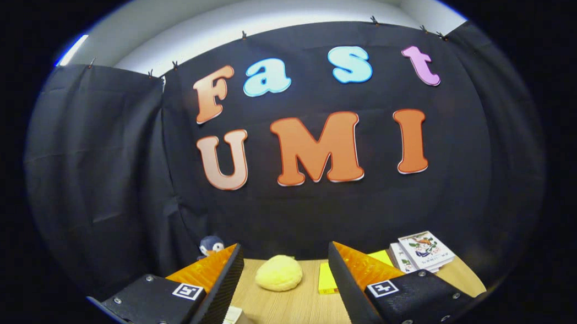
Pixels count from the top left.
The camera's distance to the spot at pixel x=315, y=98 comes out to 28.0 inches.
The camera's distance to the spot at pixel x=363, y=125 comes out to 26.1 inches.
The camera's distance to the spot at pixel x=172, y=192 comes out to 36.3 inches.
